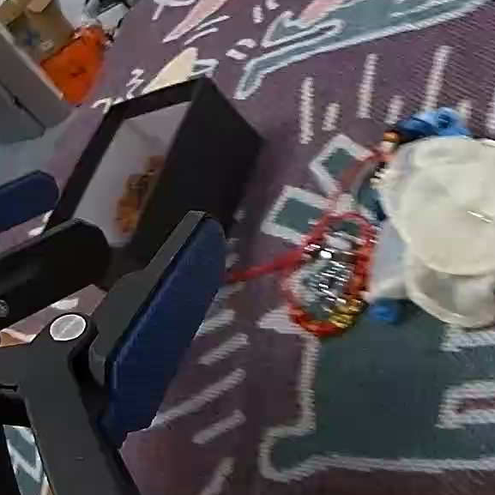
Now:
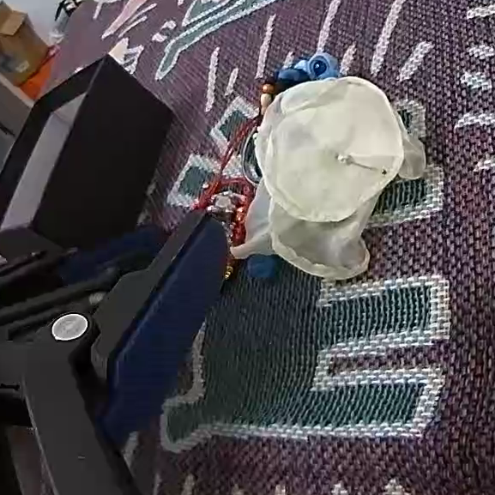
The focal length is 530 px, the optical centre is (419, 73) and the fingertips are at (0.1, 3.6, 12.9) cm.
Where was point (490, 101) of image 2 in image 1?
out of view
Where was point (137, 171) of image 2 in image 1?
[223, 194]
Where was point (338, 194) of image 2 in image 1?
[475, 250]
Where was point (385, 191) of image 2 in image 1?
out of view
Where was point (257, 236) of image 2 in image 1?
[389, 282]
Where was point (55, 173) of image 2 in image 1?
[148, 192]
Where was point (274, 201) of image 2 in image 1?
[410, 251]
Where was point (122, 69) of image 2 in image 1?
[215, 91]
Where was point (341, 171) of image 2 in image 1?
[479, 228]
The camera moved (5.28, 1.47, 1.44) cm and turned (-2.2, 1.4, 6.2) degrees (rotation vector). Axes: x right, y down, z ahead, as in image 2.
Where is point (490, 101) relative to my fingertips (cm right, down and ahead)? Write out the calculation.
In image 1: out of view, so can't triangulate
Depth by eye ≈ 20.1 cm
Right of the camera = (x - centre x) · depth / focal length = (490 - 419) · 20.1 / 530 = 2.7 cm
Down from the camera = (y - centre y) · depth / focal length = (101 - 73) · 20.1 / 530 = 1.1 cm
From the fingertips = (right, down, depth) - fingertips = (2.7, 1.1, 20.1) - (0.1, 3.6, 12.9) = (2.6, -2.5, 7.2) cm
Between the fingers? no
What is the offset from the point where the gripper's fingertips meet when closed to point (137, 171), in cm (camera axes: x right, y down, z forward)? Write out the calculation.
In image 1: (223, 194)
Lens distortion: too large to triangulate
Depth by eye ≈ 26.9 cm
Right of the camera ≈ -16.1 cm
Down from the camera ≈ 5.6 cm
From the fingertips = (right, down, depth) - fingertips = (-16.1, 5.6, 26.9) - (0.1, 3.6, 12.9) = (-16.2, 2.0, 14.0) cm
Between the fingers? no
